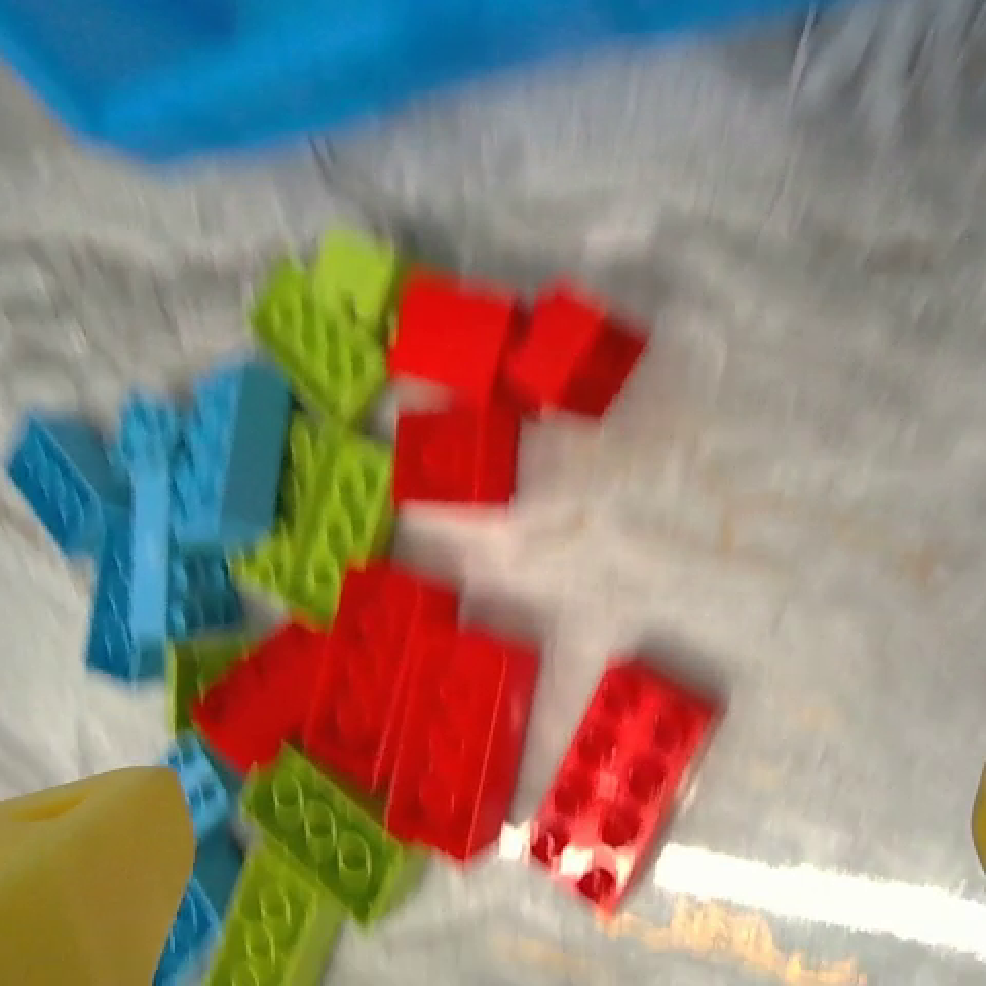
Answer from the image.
### If the picture were rotated 90 degrees clockwise, would the small red lego at 574,358 appear below or above the lime green brick at 280,925?
[a] above [b] below
b

### Turning the picture a quarter turn clockwise, is the lime green brick at 280,925 then above or below the small red lego at 574,358?
[a] above [b] below
a

### Scanning this photo from top to bottom, which do you reach first, the light blue lego at 235,436 or the lime green brick at 280,925?
[a] the light blue lego [b] the lime green brick
a

### After rotating the image 180 degrees, would the light blue lego at 235,436 be shown lower than the lime green brick at 280,925?
[a] no [b] yes
b

